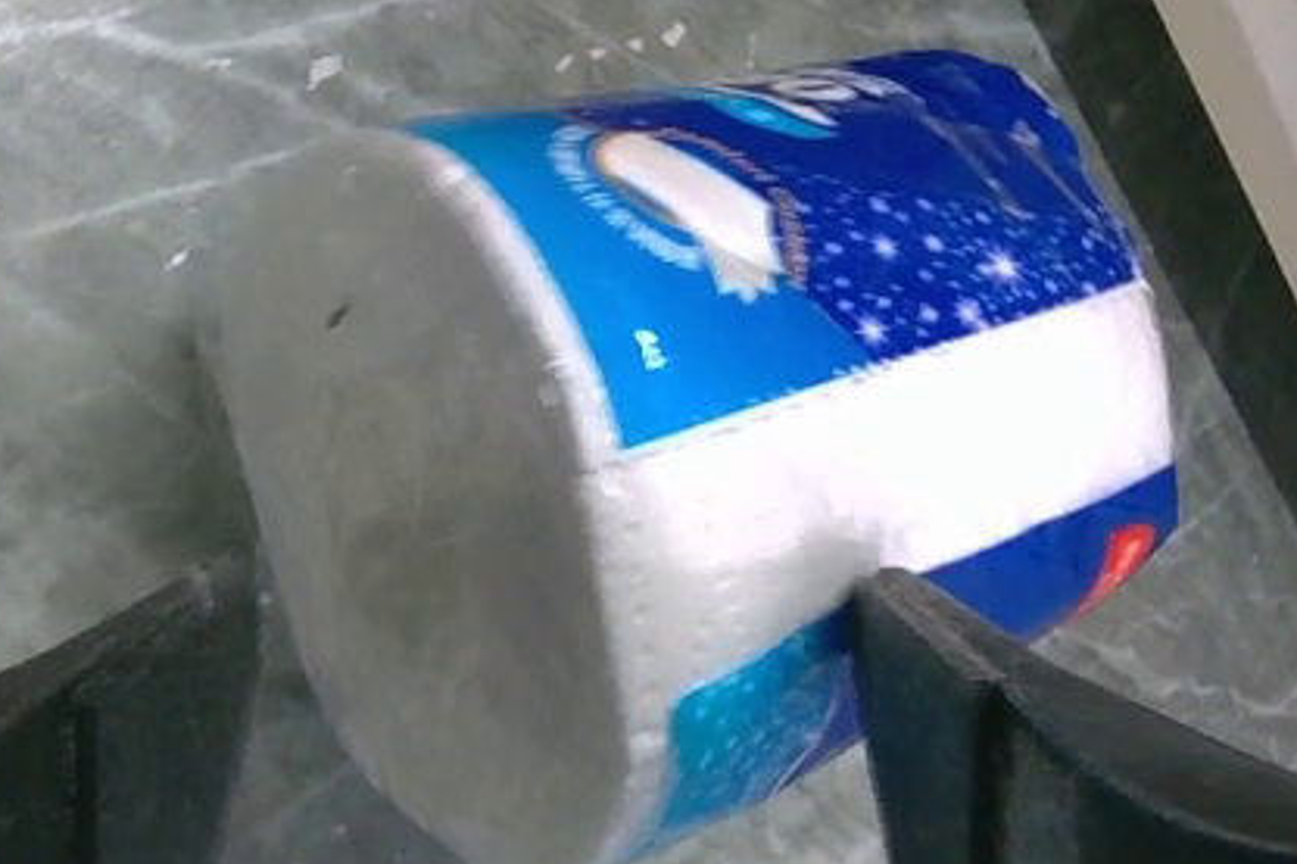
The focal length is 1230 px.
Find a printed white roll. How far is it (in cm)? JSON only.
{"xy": [603, 378], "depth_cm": 12.6}
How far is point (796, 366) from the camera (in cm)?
13.9
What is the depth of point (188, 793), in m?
0.121
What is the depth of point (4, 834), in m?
0.083
